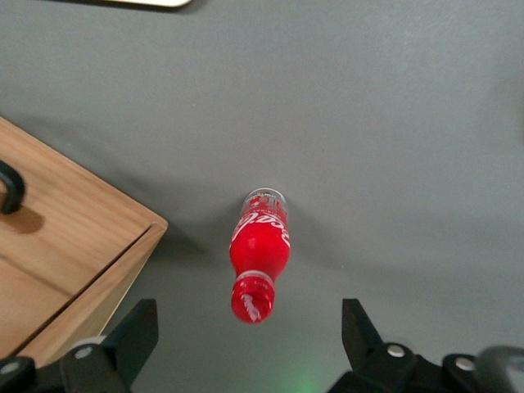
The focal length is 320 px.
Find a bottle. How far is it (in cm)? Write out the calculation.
Position in the image: (260, 255)
Opposite edges: (229, 256), (289, 256)
Size in the image = 289 − 229 = 60 px
True size ≈ 5.0 cm
Depth = focal length × true size / size in the image = 320 × 5.0 / 60 = 26.7 cm
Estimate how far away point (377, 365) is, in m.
0.088
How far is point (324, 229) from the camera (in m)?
0.381
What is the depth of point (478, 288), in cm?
40.1
